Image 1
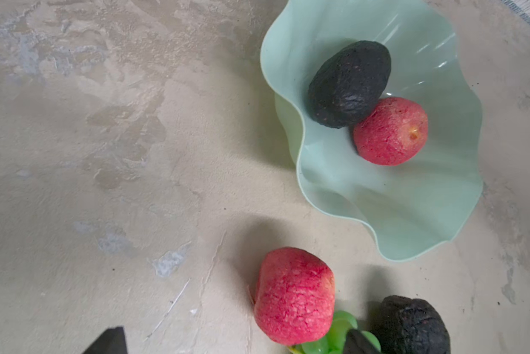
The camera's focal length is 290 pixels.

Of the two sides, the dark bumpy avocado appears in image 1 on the right.
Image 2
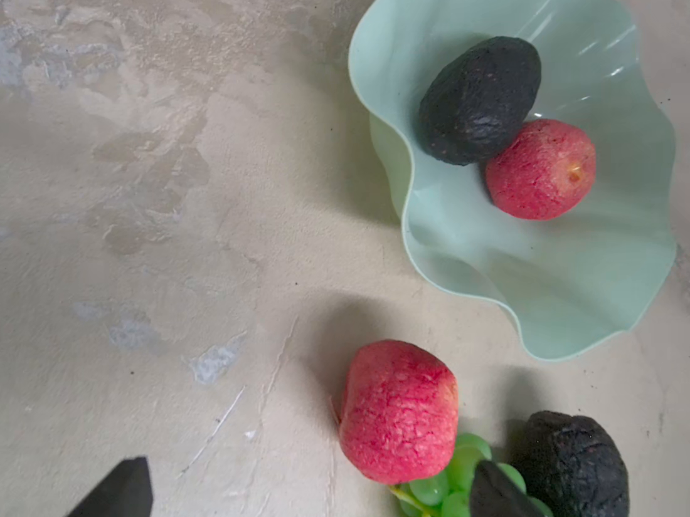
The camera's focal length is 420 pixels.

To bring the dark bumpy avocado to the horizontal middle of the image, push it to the left.
